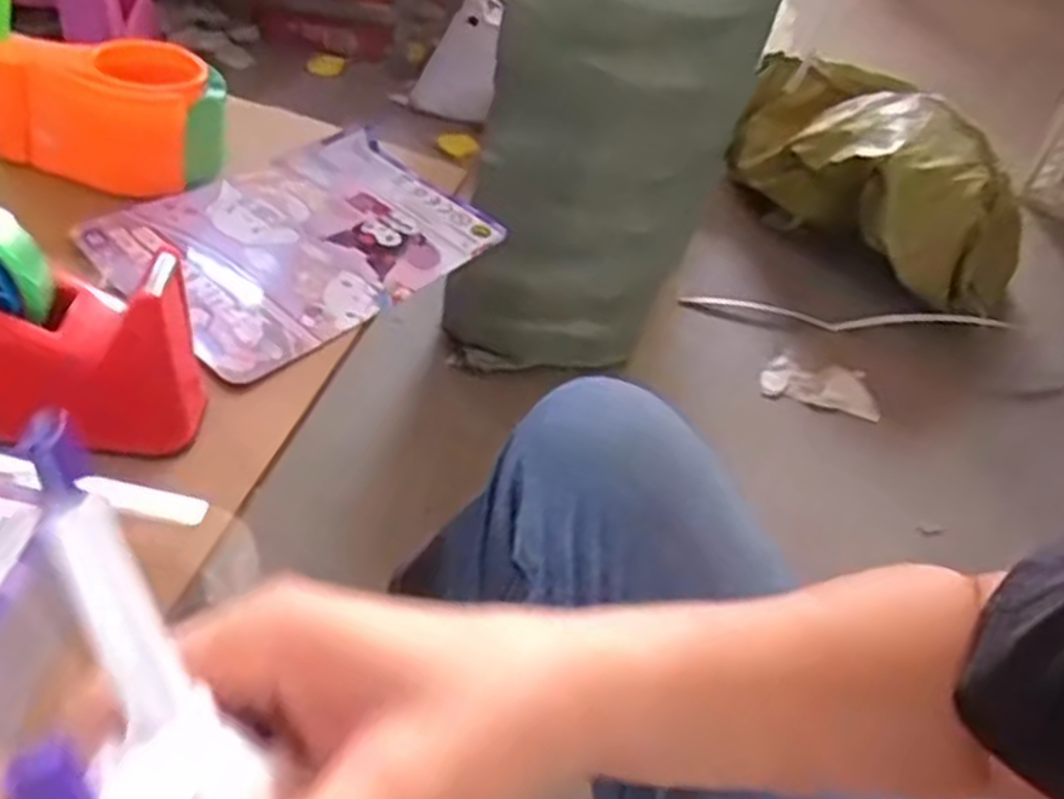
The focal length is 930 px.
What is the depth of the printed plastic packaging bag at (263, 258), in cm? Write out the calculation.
Opposite edges: (74, 238), (503, 232)
Real span: about 28.9 cm
Apparent span = sqrt((503 - 74)^2 + (238 - 232)^2) = 429 px
Depth = focal length * real span / apparent span = 930 * 28.9 / 429 = 62.7 cm
